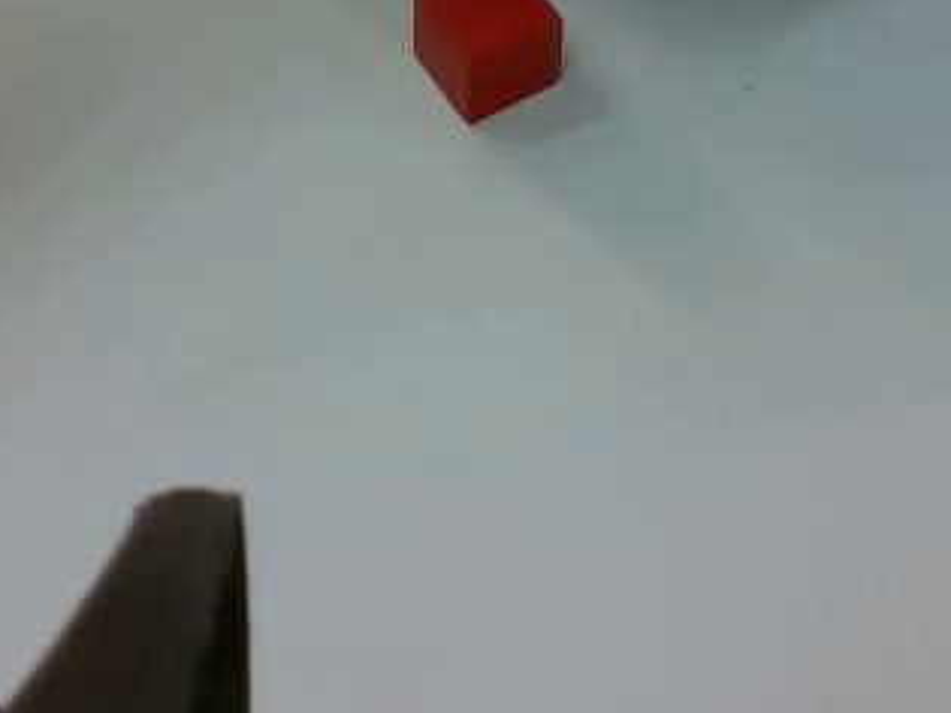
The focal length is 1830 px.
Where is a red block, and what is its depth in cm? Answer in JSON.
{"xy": [484, 19], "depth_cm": 47.2}
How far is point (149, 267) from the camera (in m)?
0.47
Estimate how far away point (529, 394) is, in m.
0.43
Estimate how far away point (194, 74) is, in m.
0.50
